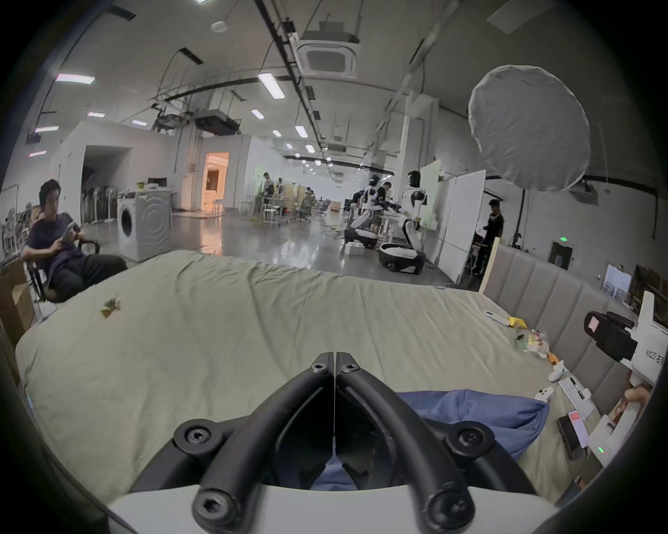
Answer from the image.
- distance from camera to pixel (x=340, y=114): 5.7 metres
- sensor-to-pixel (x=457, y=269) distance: 2.6 metres
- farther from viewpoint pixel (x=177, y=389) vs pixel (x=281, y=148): Pixel (x=281, y=148)
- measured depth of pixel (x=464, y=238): 2.5 metres
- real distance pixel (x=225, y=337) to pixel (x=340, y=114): 7.8 metres
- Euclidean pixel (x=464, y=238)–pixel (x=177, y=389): 3.3 metres
